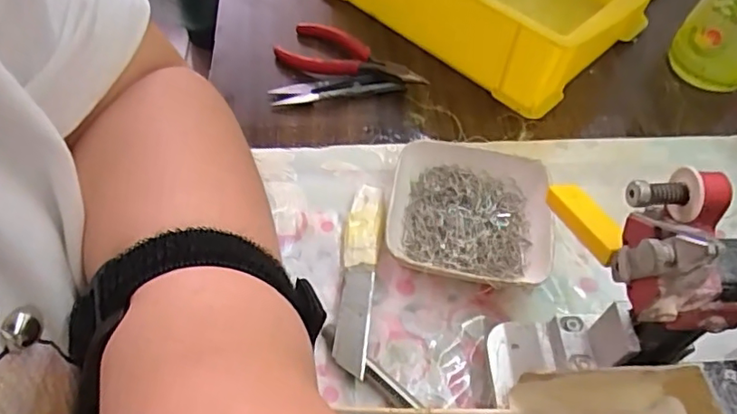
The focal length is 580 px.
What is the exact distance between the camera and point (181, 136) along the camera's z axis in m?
0.245

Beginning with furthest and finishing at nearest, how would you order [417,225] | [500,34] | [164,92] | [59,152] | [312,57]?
[312,57]
[500,34]
[417,225]
[164,92]
[59,152]

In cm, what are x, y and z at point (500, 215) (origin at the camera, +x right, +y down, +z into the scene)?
(8.2, 0.6, 36.4)

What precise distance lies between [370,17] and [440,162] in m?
0.175

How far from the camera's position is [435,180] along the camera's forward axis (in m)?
0.376

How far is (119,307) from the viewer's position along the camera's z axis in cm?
16.0

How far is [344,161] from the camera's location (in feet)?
1.300

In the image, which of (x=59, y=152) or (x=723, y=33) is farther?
(x=723, y=33)

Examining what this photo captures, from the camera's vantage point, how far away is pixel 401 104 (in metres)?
0.434

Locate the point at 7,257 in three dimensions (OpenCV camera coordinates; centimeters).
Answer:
(-10.9, 1.5, 16.8)

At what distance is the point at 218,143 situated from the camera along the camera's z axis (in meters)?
0.254

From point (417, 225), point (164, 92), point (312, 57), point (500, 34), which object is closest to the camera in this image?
point (164, 92)

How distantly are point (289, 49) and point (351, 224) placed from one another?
18.4 centimetres

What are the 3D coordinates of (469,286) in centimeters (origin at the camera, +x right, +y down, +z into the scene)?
(5.9, 4.7, 34.3)

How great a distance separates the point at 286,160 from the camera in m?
0.393

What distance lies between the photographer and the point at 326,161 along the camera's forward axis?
1.297 ft

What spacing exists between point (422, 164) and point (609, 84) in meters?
0.194

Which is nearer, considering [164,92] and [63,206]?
[63,206]

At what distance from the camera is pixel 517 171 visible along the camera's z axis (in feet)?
1.234

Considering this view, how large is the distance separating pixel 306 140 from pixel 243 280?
0.251 metres

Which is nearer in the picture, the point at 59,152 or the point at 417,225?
the point at 59,152

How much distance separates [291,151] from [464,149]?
0.117m

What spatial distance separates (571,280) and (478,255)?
6.1 cm
